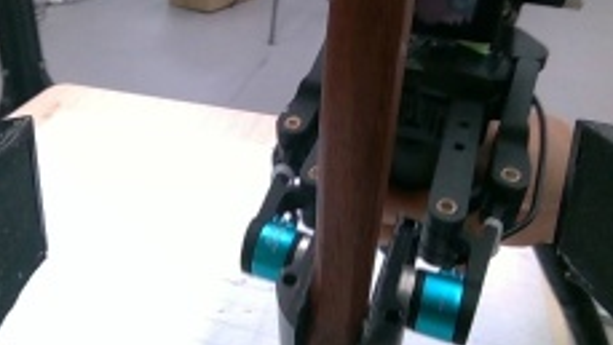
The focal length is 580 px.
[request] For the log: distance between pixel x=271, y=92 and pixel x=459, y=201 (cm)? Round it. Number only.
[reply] 199
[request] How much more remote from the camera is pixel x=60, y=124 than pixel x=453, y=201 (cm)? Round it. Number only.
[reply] 43
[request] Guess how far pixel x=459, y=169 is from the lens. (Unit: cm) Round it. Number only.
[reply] 19
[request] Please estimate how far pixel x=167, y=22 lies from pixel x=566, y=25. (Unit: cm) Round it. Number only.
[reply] 196
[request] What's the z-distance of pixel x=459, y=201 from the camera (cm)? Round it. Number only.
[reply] 18
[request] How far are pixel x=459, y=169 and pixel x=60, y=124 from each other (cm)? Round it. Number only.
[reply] 54
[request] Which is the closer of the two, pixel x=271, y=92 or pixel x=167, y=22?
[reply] pixel x=271, y=92
